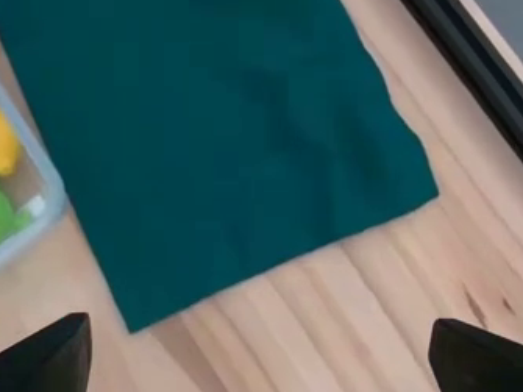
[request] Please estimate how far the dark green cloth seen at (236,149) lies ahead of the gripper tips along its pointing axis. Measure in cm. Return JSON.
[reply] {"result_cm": 25.3}
